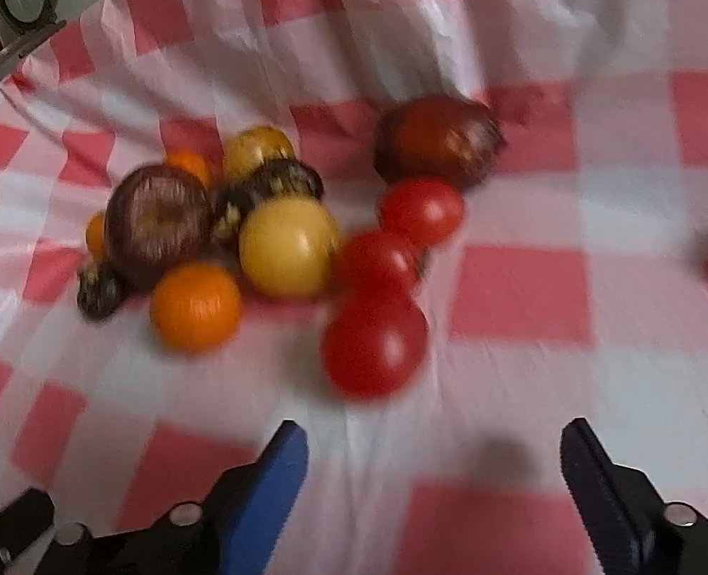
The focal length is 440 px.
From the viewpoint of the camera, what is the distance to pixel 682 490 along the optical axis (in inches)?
3.76

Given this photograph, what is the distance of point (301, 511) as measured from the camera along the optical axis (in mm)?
130

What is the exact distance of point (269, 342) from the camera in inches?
7.35

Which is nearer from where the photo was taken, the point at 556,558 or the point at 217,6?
the point at 556,558

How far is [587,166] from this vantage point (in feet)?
0.658

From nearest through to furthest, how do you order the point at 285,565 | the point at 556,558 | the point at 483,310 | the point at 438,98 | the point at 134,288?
the point at 556,558, the point at 285,565, the point at 483,310, the point at 438,98, the point at 134,288

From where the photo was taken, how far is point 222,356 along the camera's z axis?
0.619 feet

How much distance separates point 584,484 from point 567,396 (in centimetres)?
5.3

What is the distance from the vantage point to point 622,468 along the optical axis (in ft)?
0.246

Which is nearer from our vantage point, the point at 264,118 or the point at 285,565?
the point at 285,565

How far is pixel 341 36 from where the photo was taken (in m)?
0.210

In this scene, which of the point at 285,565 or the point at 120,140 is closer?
the point at 285,565

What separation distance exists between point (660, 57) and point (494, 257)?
14.0 cm

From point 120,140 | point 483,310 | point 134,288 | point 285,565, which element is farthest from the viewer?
point 120,140

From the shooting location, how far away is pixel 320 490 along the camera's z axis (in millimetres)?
134

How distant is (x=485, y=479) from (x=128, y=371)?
176 mm

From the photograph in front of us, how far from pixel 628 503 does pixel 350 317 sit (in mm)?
100

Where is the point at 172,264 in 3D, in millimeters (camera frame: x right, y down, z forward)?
(-95, -13, 215)

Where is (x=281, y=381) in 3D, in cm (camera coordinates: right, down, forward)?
(-2.9, 3.7, 17.0)

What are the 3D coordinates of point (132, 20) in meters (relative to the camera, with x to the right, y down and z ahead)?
(-0.163, -0.184, 0.235)

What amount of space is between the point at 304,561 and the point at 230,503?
56 millimetres

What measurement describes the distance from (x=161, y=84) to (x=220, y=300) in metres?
0.190

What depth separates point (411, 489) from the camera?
0.413 ft
